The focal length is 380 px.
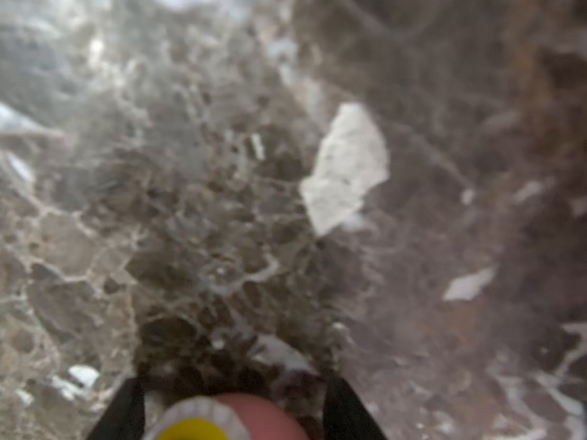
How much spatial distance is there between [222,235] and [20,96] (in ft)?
0.13

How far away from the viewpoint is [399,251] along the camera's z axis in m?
0.08

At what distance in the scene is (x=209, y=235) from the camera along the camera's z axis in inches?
2.84

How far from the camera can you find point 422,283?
86mm

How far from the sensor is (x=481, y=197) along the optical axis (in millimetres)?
75

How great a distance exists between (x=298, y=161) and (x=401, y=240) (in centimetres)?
2.7

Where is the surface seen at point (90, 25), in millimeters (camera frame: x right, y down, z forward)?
(-29, -26, 48)

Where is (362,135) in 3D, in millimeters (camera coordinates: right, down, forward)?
(11, -13, 64)

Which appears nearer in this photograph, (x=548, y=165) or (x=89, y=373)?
(x=548, y=165)

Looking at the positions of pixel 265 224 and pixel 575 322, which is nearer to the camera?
pixel 265 224

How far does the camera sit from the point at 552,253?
0.280ft

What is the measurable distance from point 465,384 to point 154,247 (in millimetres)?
86

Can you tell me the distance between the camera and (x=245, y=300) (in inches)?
3.28

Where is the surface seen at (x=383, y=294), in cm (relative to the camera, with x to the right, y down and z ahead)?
(1.8, 1.4, 8.7)

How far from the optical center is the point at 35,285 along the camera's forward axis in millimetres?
74

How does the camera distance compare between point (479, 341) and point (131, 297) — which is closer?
point (131, 297)

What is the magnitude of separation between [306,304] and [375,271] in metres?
0.02

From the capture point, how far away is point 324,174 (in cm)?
6.8

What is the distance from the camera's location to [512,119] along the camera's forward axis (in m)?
0.07

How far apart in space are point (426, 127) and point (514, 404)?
0.09m

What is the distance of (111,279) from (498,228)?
7.7 cm
